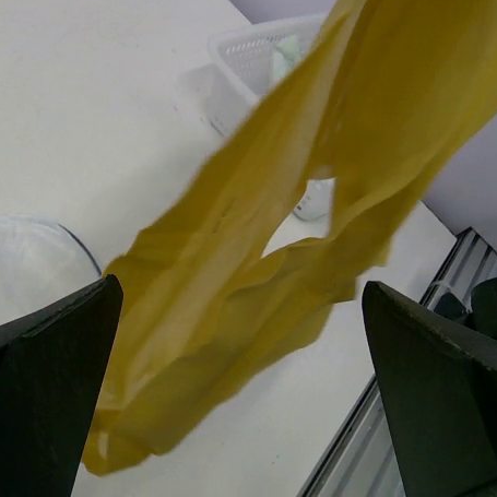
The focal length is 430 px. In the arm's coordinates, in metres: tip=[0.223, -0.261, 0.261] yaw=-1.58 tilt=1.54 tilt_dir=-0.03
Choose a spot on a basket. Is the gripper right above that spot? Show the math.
Basket: pixel (240, 54)
Spot straight below the gripper: (101, 434)
Offset right in the image ≈ 0.051 m
Offset up in the image ≈ 0.422 m
Image right, in the arm's axes = (cos(yaw), sin(yaw)) = (cos(-1.58), sin(-1.58)) = (-0.009, -1.000)
Image up, in the arm's axes = (-sin(yaw), cos(yaw)) = (1.000, -0.009)
Move = offset right · image right + offset up · image up = 0.051 · (-0.009, -1.000) + 0.422 · (1.000, -0.009) = (0.422, -0.055) m
New position = tip + move = (0.223, -0.261) + (0.422, -0.055) = (0.645, -0.316) m
Distance to move = √(0.422² + (-0.055)²) = 0.426 m
Lined up (within 0.02 m)? 0.426 ≥ 0.02, so no
